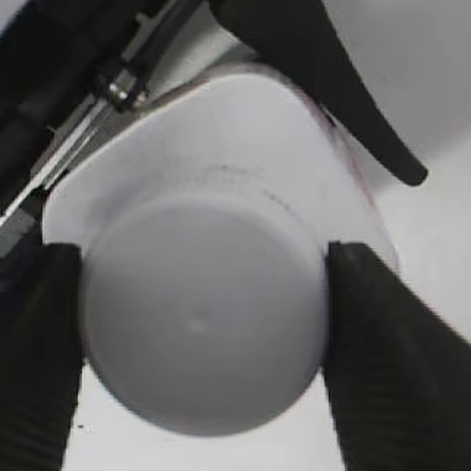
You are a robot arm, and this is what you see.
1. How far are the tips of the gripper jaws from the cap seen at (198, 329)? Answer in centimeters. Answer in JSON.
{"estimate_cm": 1.7}
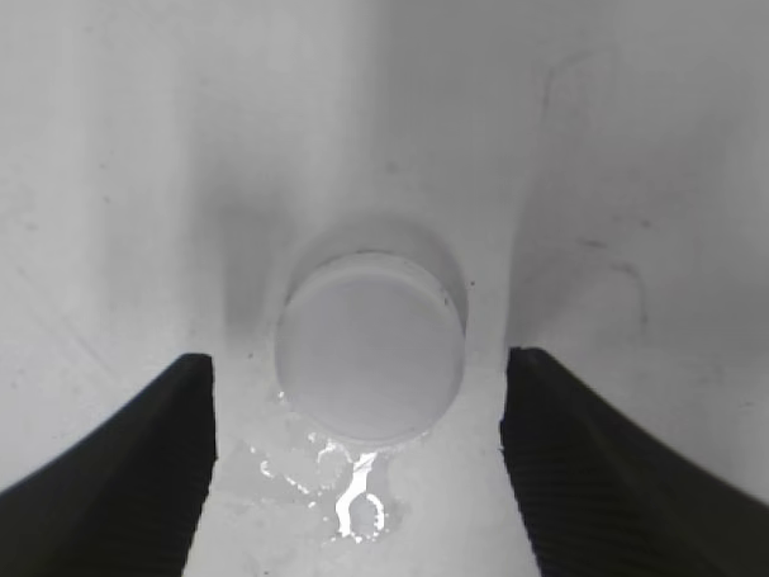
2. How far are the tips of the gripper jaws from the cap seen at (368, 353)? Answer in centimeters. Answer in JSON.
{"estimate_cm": 1.1}
